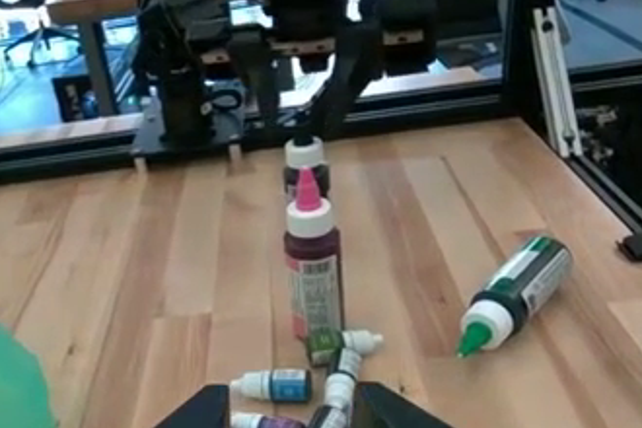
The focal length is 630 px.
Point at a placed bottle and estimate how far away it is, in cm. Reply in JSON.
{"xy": [526, 281], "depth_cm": 38.9}
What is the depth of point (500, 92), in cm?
67.3
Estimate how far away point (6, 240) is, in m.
0.616
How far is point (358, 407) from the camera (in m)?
0.101
